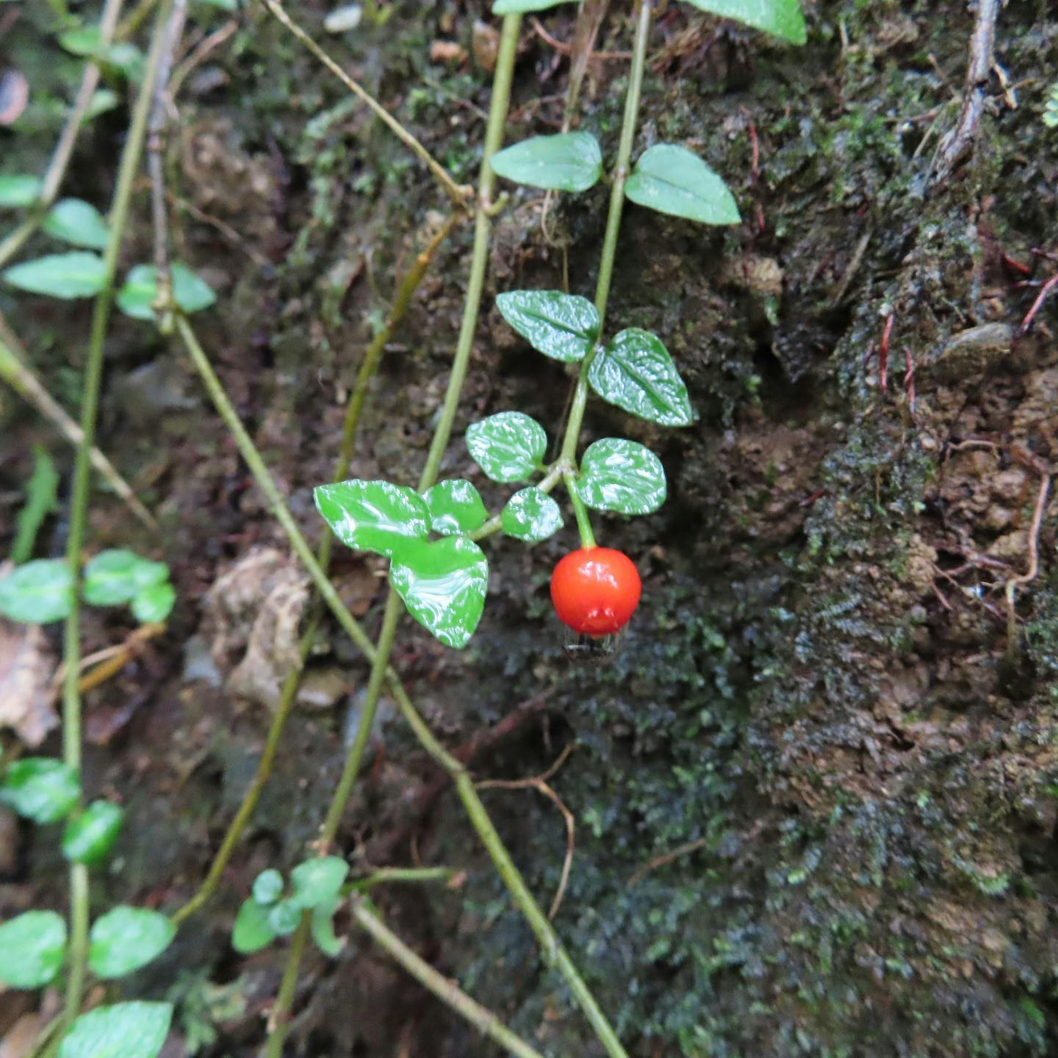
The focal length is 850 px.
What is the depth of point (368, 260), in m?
0.129
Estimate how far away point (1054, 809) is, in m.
0.080
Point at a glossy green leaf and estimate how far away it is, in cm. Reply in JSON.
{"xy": [680, 186], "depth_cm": 9.1}
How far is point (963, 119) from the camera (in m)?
0.084
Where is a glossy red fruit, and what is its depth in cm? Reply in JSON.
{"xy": [596, 590], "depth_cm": 7.5}
